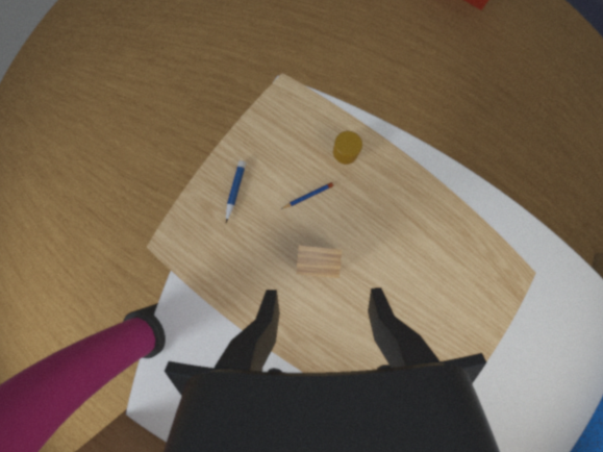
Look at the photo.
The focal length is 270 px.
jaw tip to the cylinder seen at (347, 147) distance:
11.8 inches
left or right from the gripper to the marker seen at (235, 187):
Left
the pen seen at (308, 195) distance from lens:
16.1 inches
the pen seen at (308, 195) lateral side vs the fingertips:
Left
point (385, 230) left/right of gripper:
Right
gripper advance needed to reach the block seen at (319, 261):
7.8 inches
